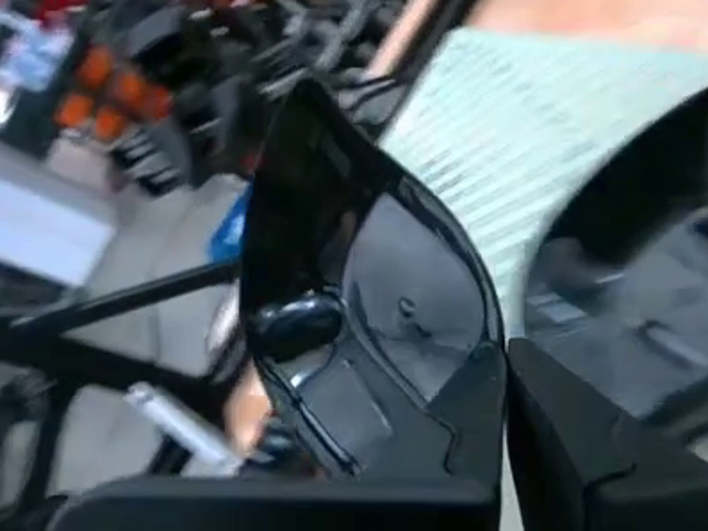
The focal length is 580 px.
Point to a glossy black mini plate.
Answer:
(350, 296)

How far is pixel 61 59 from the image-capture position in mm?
2450

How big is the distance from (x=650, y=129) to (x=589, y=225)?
0.108 feet

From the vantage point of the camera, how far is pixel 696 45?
364 millimetres

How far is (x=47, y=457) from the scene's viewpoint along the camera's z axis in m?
0.84

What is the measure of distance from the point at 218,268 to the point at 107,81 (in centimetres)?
209.9

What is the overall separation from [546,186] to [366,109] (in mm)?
474

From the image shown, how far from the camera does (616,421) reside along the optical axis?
6.8cm

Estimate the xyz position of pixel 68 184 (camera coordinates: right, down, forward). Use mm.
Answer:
(-2068, -600, 4604)

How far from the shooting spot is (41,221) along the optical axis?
15.254ft

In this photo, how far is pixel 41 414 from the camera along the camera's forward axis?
89.8cm

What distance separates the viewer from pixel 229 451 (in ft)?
2.24

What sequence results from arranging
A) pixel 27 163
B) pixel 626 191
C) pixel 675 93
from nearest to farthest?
1. pixel 626 191
2. pixel 675 93
3. pixel 27 163

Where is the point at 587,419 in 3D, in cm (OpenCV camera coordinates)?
(2.9, 1.9, 6.9)

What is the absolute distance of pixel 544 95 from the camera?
258 millimetres

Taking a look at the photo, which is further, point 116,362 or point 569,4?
point 116,362

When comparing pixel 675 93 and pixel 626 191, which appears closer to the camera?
pixel 626 191
